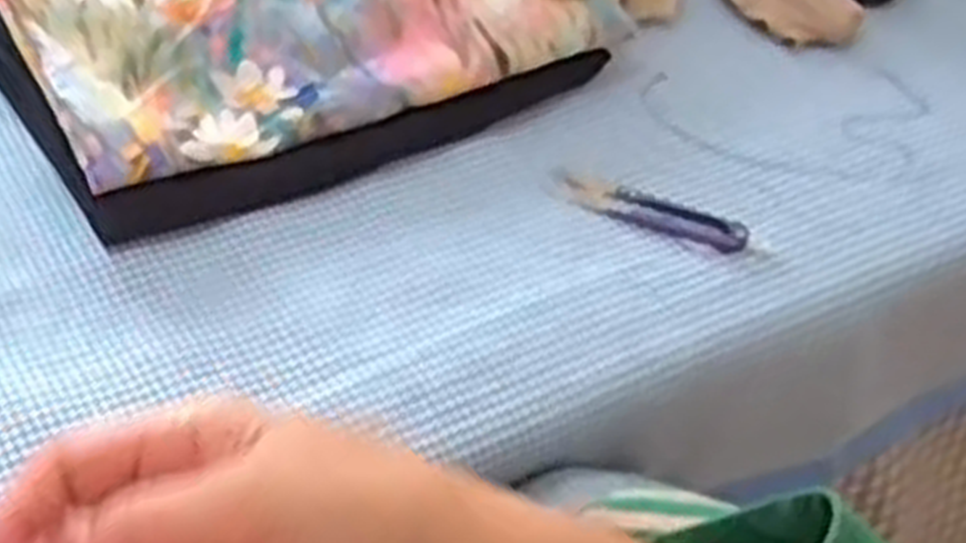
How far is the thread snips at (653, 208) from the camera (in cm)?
65.3
